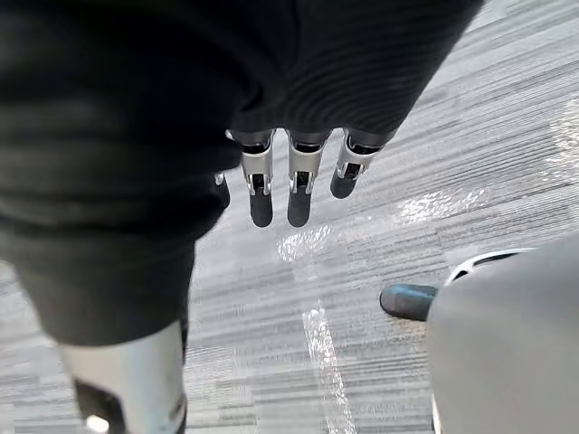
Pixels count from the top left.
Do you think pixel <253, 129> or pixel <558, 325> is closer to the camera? Pixel <253, 129>
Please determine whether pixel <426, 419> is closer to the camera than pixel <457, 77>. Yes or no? Yes
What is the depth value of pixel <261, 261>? 623 mm
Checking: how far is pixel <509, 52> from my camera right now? 498 mm
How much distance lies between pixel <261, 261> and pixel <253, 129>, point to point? 559 mm
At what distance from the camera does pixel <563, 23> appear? 473 mm
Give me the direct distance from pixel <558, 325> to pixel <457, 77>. 575 mm
